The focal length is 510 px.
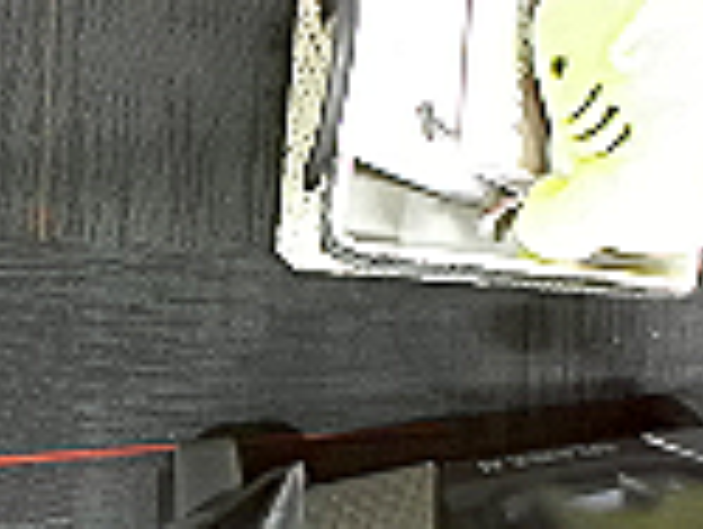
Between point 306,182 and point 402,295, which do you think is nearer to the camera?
point 306,182

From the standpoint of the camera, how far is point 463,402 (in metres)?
0.604

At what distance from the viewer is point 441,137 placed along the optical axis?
1.274 feet

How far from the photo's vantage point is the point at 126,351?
47.8 centimetres

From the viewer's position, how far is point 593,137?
0.364 m

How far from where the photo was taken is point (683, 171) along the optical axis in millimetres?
354

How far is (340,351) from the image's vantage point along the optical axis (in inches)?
21.66

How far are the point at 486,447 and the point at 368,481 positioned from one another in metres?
0.282

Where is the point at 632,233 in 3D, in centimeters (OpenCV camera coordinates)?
(22.0, -2.4, 38.8)

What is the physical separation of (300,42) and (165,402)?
368 mm

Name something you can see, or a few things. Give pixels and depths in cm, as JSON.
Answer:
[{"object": "basket", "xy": [306, 182], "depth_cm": 38.2}, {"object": "yellow toy", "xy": [643, 126], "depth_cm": 34.5}]

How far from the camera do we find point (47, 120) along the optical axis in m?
0.455

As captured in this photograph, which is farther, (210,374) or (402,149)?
(210,374)

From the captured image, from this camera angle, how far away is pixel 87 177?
466 mm

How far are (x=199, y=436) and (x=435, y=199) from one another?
13.80 inches

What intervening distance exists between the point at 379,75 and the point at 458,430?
16.91 inches

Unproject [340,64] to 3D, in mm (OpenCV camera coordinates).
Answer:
(-7, -128, 327)

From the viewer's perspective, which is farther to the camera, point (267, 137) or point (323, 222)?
point (267, 137)
